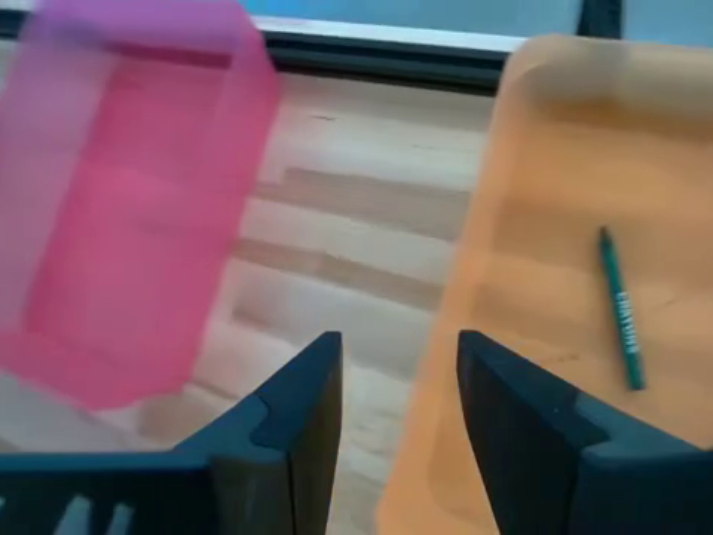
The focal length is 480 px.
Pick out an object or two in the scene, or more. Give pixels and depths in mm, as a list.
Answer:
- orange bin [707,134]: 265 mm
- green crayon [618,309]: 256 mm

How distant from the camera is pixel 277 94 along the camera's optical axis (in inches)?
13.53

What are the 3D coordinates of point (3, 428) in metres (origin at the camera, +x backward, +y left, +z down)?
(-0.359, 0.264, 0.121)

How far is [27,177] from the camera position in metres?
0.363

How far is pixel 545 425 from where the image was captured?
6.6 centimetres

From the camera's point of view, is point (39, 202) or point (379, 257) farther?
point (39, 202)

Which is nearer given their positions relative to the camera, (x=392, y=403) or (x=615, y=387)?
(x=615, y=387)

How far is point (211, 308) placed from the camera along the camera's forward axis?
0.330 m

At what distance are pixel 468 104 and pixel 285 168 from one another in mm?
129

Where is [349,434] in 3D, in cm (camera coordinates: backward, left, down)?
(-28.8, 0.4, 10.0)

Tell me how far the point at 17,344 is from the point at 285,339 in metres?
0.207

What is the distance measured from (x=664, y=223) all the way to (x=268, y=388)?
0.870 feet

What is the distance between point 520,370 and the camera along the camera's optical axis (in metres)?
0.084

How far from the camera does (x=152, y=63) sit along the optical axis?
39.0 centimetres

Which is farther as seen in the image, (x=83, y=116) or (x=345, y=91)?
(x=83, y=116)

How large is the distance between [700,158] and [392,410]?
22.3 centimetres

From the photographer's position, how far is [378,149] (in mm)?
321

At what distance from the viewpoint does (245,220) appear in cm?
33.8
